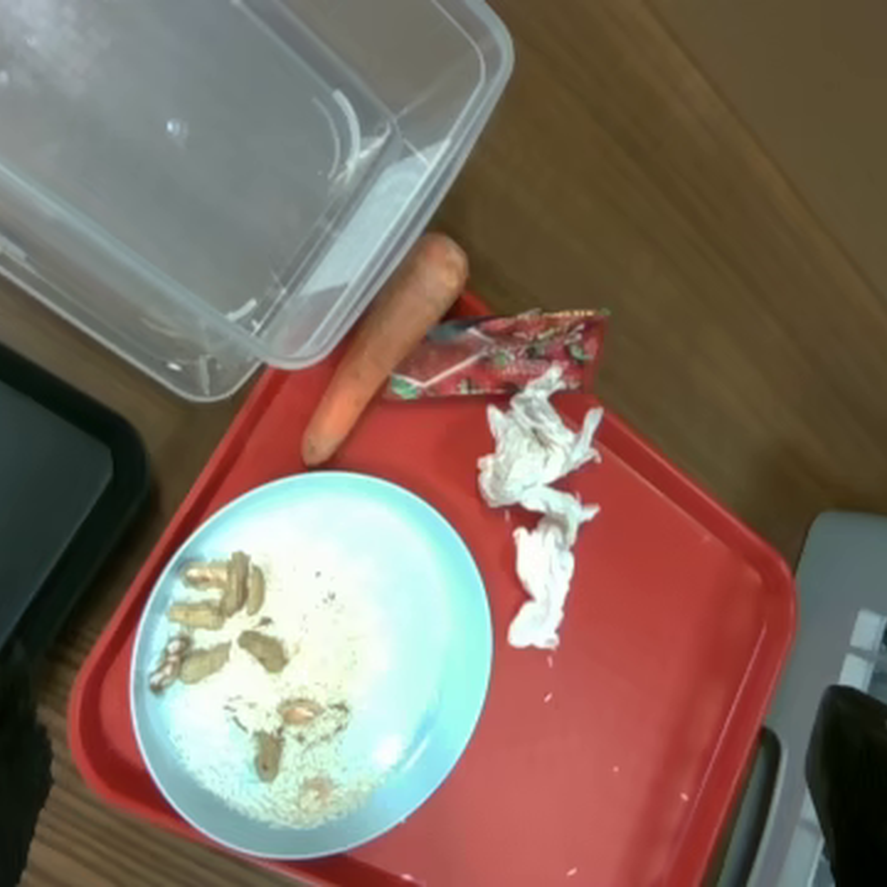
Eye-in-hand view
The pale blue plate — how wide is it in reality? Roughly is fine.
roughly 0.18 meters
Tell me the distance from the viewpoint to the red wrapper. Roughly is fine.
roughly 0.43 meters
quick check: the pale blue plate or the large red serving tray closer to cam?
the pale blue plate
